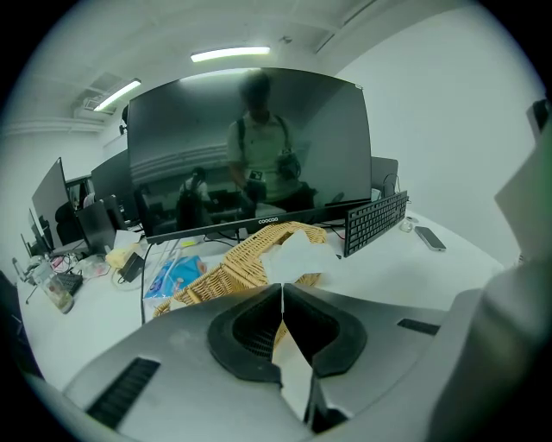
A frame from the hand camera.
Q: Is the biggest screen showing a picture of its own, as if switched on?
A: No, it looks switched off
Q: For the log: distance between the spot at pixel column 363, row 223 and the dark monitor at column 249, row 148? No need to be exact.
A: Roughly 0.32 m
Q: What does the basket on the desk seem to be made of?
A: Woven wicker or straw
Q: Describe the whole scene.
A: A gripper reaches over a white desk in a bright office with white walls and ceiling lights. A woven basket with white material on it sits in front of a large dark screen that reflects a person, and a black keyboard stands propped up beside it. More screens and assorted clutter are along the desk to the left.
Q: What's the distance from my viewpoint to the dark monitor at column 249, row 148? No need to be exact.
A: Roughly 0.24 m
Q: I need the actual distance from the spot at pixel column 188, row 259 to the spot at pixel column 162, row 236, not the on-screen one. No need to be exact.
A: Roughly 0.08 m
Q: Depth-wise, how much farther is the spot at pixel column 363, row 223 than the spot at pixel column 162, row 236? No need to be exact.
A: Roughly 0.06 m
